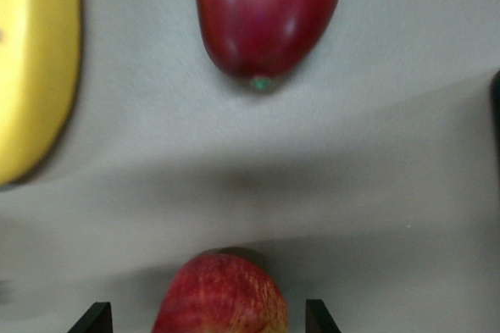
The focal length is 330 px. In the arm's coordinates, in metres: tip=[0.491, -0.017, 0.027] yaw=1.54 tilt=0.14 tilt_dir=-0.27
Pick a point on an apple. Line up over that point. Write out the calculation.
Apple: at (216, 324)
Spot straight below the gripper: (210, 308)
Gap right in the image ≈ 0.005 m
Gap up in the image ≈ 0.006 m (as if seen from straight overhead; perspective puts the point's pixel below the landing spot)
Image right, in the arm's axes = (cos(yaw), sin(yaw)) = (cos(1.54), sin(1.54)) = (0.031, 1.000)
Image up, in the arm's axes = (-sin(yaw), cos(yaw)) = (-1.000, 0.031)
Move = gap right * image right + gap up * image up = 0.005 * (0.031, 1.000) + 0.006 * (-1.000, 0.031) = (-0.006, 0.005) m
New position = tip + move = (0.491, -0.017) + (-0.006, 0.005) = (0.485, -0.012) m
Length of the move = sqrt((-0.006)^2 + 0.005^2) = 0.008 m
Already lined up (within 0.02 m)? 0.008 < 0.02, so yes
